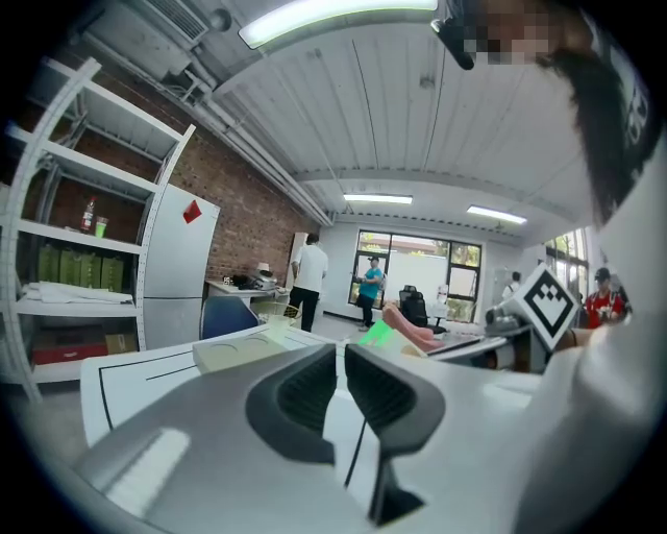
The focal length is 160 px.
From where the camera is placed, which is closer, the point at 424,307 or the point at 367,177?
the point at 367,177

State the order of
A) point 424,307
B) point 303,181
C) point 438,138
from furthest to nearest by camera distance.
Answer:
point 424,307, point 303,181, point 438,138

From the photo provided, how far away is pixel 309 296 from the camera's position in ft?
6.775

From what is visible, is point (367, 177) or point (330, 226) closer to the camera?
point (367, 177)

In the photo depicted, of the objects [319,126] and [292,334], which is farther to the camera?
[319,126]

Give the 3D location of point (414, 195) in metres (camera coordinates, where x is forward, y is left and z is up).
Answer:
(2.909, -1.577, 1.497)

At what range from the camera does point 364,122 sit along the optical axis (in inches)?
59.07

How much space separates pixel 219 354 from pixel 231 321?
0.763 meters

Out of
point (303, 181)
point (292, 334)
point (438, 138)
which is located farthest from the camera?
point (303, 181)

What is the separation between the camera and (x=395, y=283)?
171.93 inches

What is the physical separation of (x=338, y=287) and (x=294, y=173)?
304.2 centimetres

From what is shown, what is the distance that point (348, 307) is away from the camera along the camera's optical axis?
13.996ft

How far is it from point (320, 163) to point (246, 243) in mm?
1862

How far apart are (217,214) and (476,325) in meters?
5.827

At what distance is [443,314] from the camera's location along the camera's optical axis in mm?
3374

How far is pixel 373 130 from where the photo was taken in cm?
160.5

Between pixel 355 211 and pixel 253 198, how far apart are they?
2.763 meters

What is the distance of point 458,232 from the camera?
12.157ft

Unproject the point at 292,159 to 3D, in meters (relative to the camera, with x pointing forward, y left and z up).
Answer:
(2.388, 0.808, 1.915)

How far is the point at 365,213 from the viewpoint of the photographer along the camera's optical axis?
4.280 metres

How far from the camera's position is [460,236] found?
375.3 cm

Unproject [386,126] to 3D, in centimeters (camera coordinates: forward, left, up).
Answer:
(149.8, -58.6, 172.9)

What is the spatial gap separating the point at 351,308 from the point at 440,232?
3305mm
